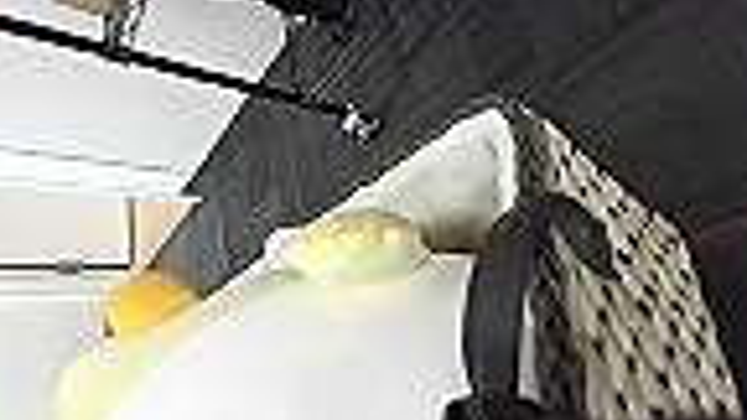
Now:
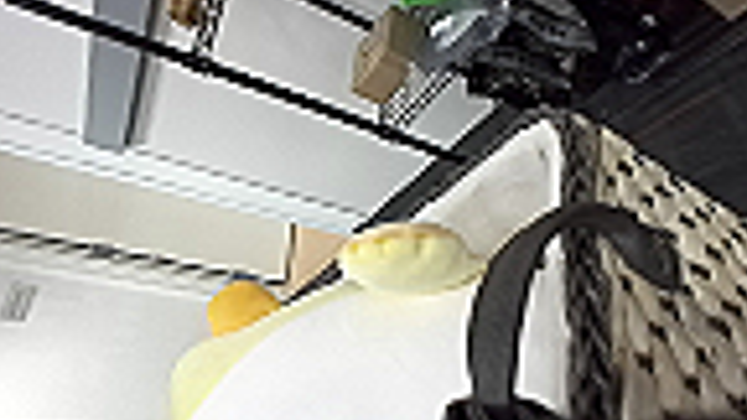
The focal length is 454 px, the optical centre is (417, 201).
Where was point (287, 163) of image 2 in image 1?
[55, 120]
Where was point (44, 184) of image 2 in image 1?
out of view
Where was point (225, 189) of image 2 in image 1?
out of view
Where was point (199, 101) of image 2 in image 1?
out of view
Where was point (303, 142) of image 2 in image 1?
[64, 90]
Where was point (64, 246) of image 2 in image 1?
out of view
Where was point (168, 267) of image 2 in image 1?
out of view
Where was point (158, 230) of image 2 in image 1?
out of view
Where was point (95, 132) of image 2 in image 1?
out of view
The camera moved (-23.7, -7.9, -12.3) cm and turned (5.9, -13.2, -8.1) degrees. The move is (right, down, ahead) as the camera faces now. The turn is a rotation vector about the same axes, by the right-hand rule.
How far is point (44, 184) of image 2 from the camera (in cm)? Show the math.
Same point in image 1: out of view, so can't triangulate
Estimated depth ≈ 243.8 cm
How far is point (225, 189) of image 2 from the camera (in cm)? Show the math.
Same point in image 1: out of view, so can't triangulate
Estimated depth ≈ 188.3 cm
